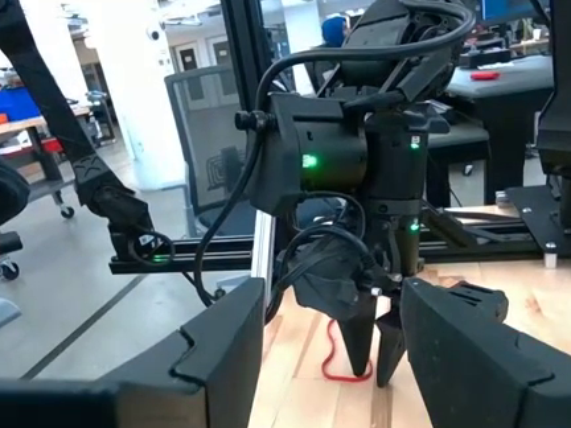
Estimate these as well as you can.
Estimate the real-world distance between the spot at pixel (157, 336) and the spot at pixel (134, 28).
Estimated: 2.85 meters.
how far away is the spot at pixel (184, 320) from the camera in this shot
The camera is 2.12 meters from the spot at pixel (184, 320).
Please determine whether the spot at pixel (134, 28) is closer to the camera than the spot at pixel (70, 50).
yes
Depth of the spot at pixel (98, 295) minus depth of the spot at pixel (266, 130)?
About 2.26 meters further away.
